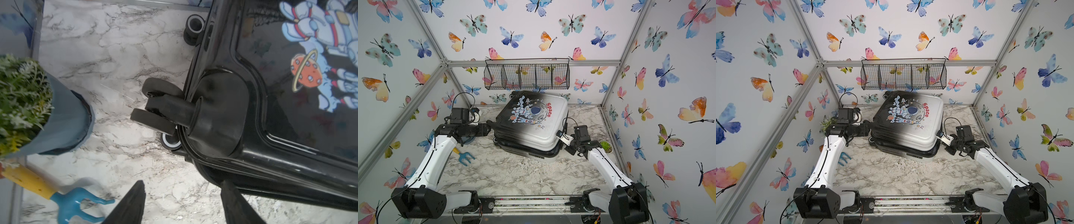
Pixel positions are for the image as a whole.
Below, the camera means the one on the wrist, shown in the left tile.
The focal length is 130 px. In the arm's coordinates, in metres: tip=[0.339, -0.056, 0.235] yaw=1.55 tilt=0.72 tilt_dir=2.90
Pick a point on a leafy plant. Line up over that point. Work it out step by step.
Leafy plant: pixel (64, 120)
Going straight down, the gripper lands at: (164, 157)
Gap right in the picture ~ -0.163 m
Gap up in the picture ~ 0.066 m
Picture right, in the arm's axes = (cos(yaw), sin(yaw)) = (cos(1.55), sin(1.55)) = (0.021, 1.000)
Picture up, in the arm's axes = (-sin(yaw), cos(yaw)) = (-1.000, 0.021)
Move = gap right * picture right + gap up * picture up = -0.163 * (0.021, 1.000) + 0.066 * (-1.000, 0.021) = (-0.069, -0.162) m
Goal = tip + move = (0.339, -0.056) + (-0.069, -0.162) = (0.270, -0.218) m
Distance to move = sqrt((-0.069)**2 + (-0.162)**2) = 0.176 m
Lined up before moving (within 0.02 m)? 0.176 >= 0.02, so no
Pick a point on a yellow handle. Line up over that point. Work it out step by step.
Yellow handle: pixel (31, 181)
Going straight down, the gripper lands at: (164, 157)
Gap right in the picture ~ -0.245 m
Gap up in the picture ~ -0.032 m
Picture right, in the arm's axes = (cos(yaw), sin(yaw)) = (cos(1.55), sin(1.55)) = (0.021, 1.000)
Picture up, in the arm's axes = (-sin(yaw), cos(yaw)) = (-1.000, 0.021)
Move = gap right * picture right + gap up * picture up = -0.245 * (0.021, 1.000) + (-0.032) * (-1.000, 0.021) = (0.027, -0.246) m
Goal = tip + move = (0.339, -0.056) + (0.027, -0.246) = (0.366, -0.302) m
Distance to move = sqrt(0.027**2 + (-0.246)**2) = 0.247 m
Lined up before moving (within 0.02 m)? 0.247 >= 0.02, so no
